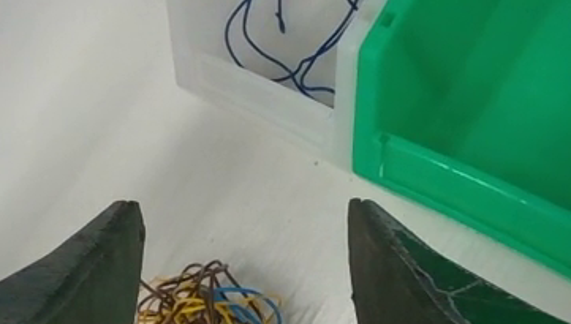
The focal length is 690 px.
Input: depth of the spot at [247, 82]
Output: about 0.344 m
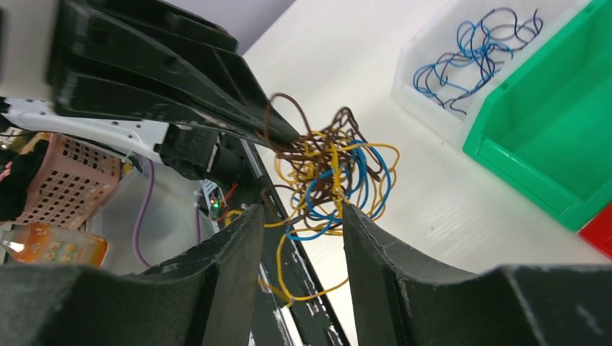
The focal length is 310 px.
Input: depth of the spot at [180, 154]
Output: about 0.439 m
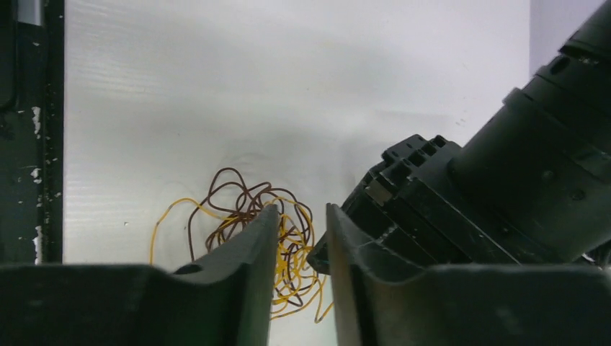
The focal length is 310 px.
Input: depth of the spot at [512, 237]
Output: about 0.107 m
